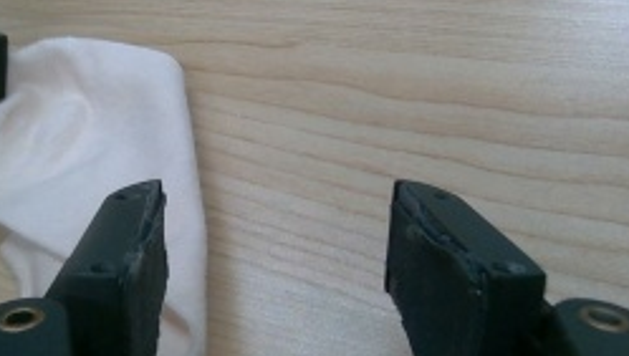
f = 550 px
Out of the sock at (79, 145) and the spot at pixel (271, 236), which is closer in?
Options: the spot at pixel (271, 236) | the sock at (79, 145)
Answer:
the spot at pixel (271, 236)
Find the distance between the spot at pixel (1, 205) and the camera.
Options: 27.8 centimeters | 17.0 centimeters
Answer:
17.0 centimeters
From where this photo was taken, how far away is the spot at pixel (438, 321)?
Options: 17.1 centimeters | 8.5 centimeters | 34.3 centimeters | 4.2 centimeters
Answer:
8.5 centimeters
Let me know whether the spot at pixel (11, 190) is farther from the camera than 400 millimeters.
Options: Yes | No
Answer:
No
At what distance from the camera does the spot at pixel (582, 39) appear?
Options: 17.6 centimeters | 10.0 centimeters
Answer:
17.6 centimeters
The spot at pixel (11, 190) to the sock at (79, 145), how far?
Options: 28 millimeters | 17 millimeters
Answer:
28 millimeters
